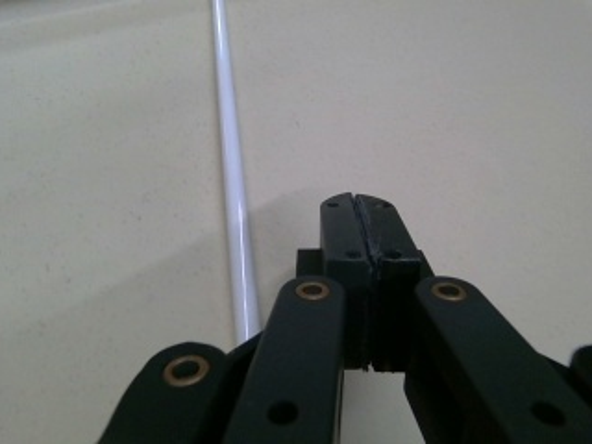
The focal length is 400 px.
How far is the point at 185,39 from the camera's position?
13.9 cm

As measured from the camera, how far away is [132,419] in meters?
0.051

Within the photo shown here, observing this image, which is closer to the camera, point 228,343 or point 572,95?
point 228,343

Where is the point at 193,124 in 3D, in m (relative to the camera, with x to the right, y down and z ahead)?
(-0.032, -0.030, 0.126)

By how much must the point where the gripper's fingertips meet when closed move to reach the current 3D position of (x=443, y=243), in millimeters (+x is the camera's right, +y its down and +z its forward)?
(35, 0, 21)

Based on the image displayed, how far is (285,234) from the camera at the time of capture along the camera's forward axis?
11.9 centimetres

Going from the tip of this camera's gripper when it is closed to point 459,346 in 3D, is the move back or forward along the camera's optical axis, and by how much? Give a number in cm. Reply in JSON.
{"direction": "back", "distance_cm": 5.5}

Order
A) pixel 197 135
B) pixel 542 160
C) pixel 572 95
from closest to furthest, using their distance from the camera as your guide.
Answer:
pixel 197 135 → pixel 542 160 → pixel 572 95

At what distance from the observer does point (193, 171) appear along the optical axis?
119mm

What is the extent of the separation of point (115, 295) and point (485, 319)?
0.083m

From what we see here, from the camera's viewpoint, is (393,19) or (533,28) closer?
(393,19)

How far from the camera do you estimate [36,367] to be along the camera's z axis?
0.090 meters

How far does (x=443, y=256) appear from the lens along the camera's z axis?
13.1cm

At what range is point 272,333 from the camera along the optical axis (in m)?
0.062

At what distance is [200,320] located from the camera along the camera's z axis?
0.338ft

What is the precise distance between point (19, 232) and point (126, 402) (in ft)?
0.223

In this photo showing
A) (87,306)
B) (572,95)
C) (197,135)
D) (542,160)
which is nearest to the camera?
(87,306)

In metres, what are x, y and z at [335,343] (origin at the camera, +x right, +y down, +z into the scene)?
(0.006, 0.018, 0.060)

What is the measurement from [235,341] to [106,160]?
0.201ft

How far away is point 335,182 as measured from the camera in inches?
5.18

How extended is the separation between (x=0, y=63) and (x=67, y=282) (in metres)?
0.068

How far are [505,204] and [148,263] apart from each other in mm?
126

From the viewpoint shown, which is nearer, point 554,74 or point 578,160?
point 578,160

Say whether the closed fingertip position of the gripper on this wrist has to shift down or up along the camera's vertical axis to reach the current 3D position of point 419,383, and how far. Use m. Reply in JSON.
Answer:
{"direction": "down", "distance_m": 0.022}

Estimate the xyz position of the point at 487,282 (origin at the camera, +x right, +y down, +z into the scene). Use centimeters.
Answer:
(6.4, 2.0, 13.2)

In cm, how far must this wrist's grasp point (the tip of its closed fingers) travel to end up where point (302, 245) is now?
1.4

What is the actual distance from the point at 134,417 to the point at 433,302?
0.160ft
